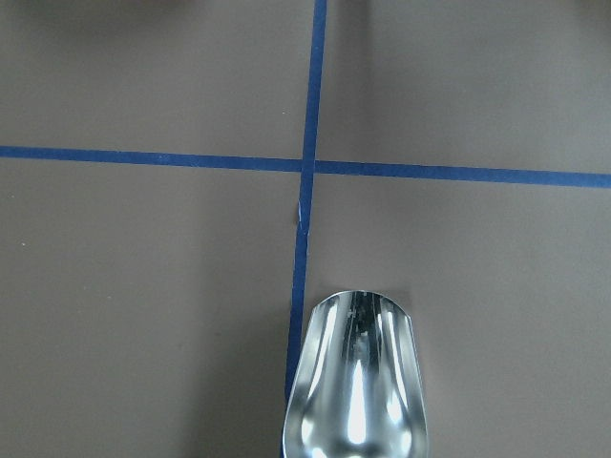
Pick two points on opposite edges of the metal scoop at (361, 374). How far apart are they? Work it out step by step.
Real span ≈ 8.9 cm
Endpoints: (295, 374), (420, 374)
Apparent span = 420 - 295 = 125 px
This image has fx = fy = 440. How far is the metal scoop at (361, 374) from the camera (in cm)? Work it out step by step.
Distance = focal length · real span / apparent span = 440 · 8.9 / 125 = 31.3 cm
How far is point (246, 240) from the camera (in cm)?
35.2
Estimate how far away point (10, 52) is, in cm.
38.8
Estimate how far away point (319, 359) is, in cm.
32.0
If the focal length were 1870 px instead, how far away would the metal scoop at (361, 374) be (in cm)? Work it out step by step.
Distance = focal length · real span / apparent span = 1870 · 8.9 / 125 = 133.1 cm
